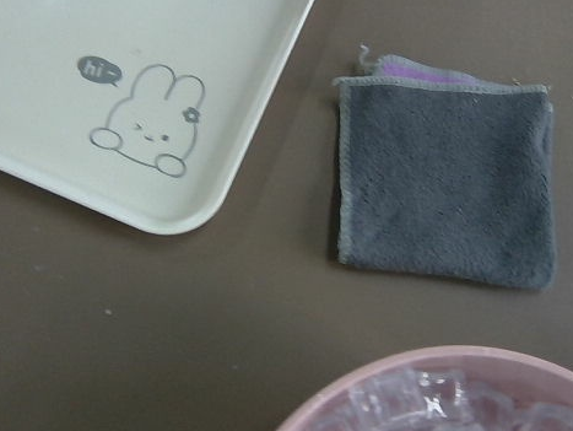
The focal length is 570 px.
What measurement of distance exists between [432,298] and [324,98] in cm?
13.5

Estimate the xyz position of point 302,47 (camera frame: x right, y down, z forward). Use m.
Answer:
(0.010, -0.106, 0.353)

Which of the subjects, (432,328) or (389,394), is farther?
(432,328)

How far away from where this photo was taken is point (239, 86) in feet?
1.130

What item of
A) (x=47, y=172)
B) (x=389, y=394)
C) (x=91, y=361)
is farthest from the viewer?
(x=47, y=172)

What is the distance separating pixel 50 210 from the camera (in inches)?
12.86

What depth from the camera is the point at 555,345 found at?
316 mm

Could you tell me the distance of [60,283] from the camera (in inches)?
12.52

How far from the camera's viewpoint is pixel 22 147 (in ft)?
1.094

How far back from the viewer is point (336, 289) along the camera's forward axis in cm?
32.0

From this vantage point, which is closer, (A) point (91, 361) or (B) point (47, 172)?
(A) point (91, 361)

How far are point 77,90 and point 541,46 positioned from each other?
0.963 ft

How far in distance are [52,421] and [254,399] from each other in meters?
0.104

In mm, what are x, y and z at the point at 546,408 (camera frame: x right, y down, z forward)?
(109, 81, 239)

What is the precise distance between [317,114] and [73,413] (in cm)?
21.2

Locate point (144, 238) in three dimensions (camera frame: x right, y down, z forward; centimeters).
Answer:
(-8.0, 1.3, 32.4)

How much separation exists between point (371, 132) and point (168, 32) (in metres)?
0.141

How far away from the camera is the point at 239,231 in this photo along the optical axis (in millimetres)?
327

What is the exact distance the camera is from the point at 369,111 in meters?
0.334

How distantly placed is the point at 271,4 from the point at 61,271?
0.673 ft

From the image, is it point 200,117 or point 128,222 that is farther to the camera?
point 200,117

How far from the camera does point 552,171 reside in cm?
33.9

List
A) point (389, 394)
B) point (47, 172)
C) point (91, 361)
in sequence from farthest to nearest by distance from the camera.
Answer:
point (47, 172)
point (91, 361)
point (389, 394)
